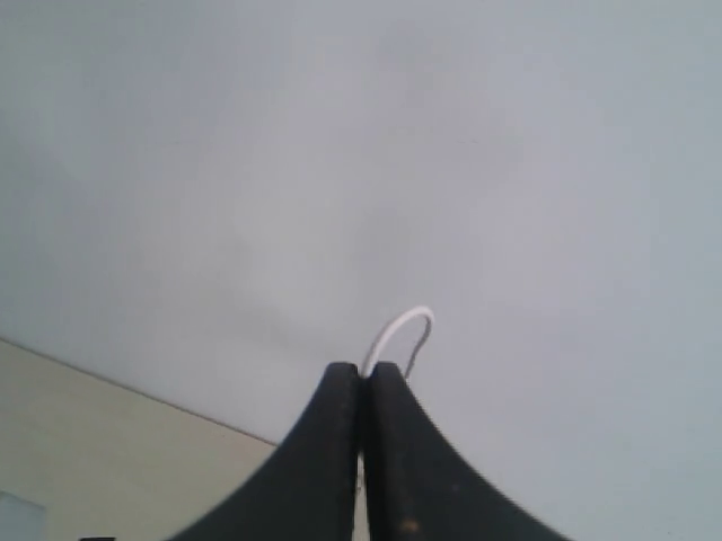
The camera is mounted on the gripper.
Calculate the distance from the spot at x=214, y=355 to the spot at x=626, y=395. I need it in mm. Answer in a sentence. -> The direct distance between the spot at x=214, y=355 and the spot at x=626, y=395 works out to 450 mm.
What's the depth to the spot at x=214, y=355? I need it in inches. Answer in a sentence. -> The z-distance from the camera to the spot at x=214, y=355 is 26.7 in.
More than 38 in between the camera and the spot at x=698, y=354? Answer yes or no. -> no
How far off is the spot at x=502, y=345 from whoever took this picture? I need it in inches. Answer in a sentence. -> The camera sees the spot at x=502, y=345 at a depth of 20.2 in.
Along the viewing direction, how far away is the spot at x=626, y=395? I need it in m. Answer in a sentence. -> The estimated depth of the spot at x=626, y=395 from the camera is 0.482 m.
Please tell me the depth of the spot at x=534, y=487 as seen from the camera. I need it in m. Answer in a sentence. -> From the lens, the spot at x=534, y=487 is about 0.563 m away.
